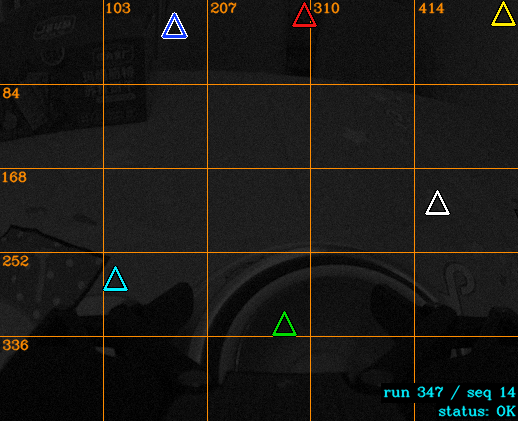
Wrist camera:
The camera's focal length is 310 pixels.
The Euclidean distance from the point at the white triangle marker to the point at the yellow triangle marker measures 83.3 centimetres.
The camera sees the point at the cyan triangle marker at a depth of 21.0 centimetres.
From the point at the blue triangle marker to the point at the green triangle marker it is 87.2 centimetres.
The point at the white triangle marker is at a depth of 31.3 centimetres.
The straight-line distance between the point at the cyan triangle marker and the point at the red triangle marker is 122.1 centimetres.
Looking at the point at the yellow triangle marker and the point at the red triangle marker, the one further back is the point at the red triangle marker.
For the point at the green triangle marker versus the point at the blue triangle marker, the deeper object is the point at the blue triangle marker.
